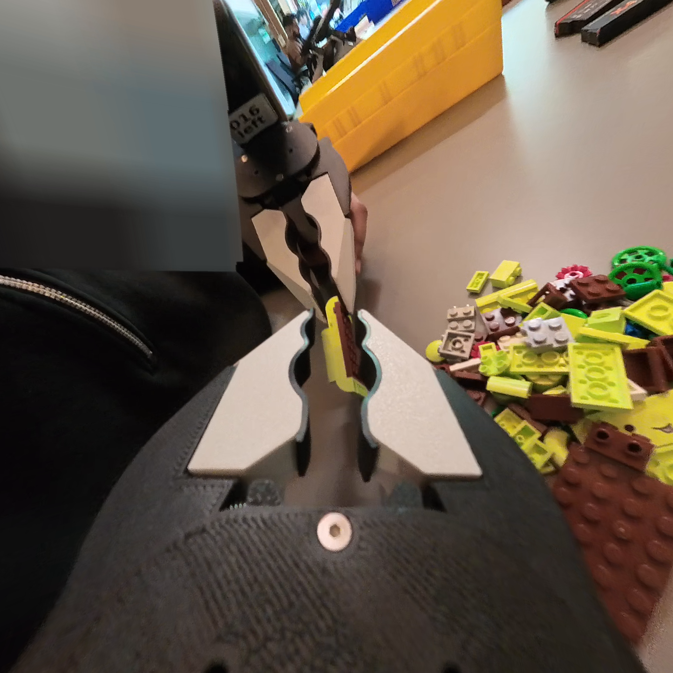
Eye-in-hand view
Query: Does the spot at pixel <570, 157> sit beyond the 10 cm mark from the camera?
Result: yep
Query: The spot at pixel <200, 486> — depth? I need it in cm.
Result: 6.1 cm
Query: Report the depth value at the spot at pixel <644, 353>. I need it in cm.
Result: 10.9 cm
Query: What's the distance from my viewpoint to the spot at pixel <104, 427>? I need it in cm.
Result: 17.3 cm
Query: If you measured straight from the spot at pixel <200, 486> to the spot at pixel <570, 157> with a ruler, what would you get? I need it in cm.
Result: 30.4 cm
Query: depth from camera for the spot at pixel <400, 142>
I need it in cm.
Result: 41.0 cm
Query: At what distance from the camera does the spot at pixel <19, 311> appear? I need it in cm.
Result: 15.5 cm
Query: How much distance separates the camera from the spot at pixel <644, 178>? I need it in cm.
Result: 17.0 cm
